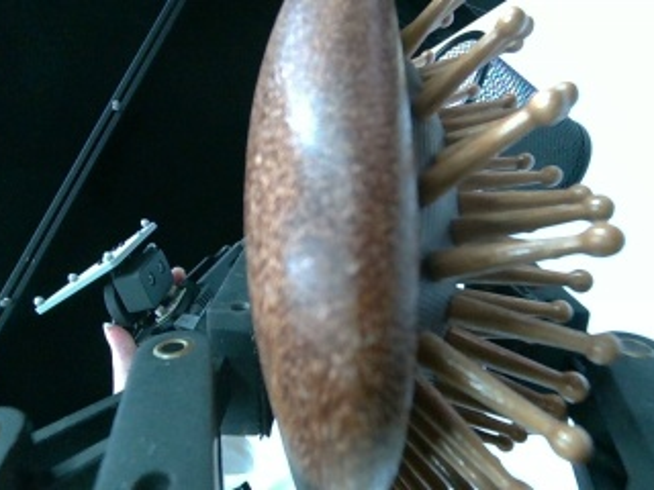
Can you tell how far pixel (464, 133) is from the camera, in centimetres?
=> Approx. 7.7 centimetres.
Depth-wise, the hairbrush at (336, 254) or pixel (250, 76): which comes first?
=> The hairbrush at (336, 254).
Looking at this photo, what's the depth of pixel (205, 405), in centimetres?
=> Approx. 6.1 centimetres.
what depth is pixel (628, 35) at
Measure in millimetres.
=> Approx. 283 millimetres.
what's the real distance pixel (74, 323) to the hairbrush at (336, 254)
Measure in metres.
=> Approx. 1.330 metres.
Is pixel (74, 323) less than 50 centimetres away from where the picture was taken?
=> No.
